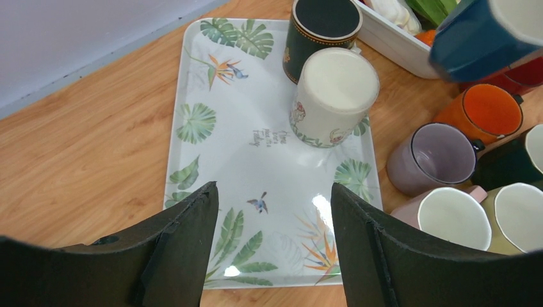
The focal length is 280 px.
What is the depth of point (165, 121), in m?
0.44
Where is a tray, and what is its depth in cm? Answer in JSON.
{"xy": [236, 147], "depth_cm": 42.7}
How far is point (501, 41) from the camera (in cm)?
21.9
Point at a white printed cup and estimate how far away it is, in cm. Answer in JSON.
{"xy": [338, 84], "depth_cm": 34.9}
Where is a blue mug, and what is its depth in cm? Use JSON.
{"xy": [489, 36], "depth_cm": 22.4}
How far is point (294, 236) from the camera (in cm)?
38.7
